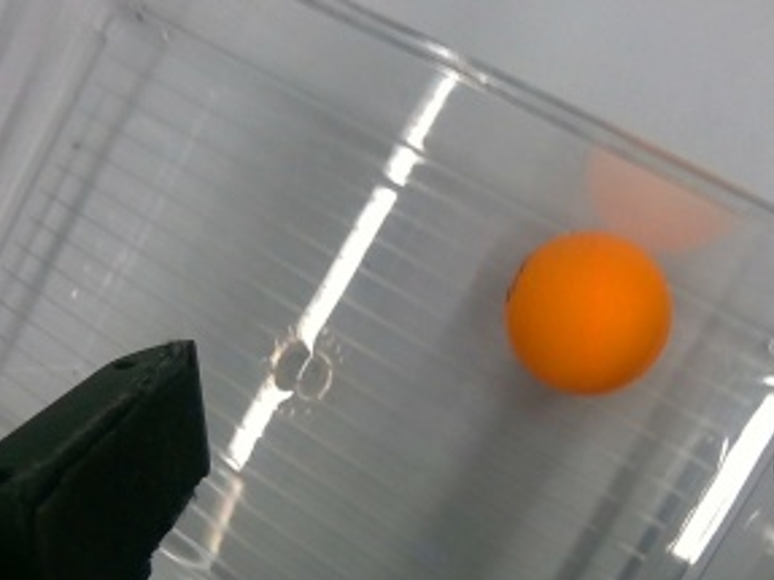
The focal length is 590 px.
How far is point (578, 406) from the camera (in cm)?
17.5
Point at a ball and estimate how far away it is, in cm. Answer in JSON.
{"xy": [589, 314], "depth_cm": 13.3}
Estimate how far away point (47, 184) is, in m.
0.21
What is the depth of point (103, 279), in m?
0.20
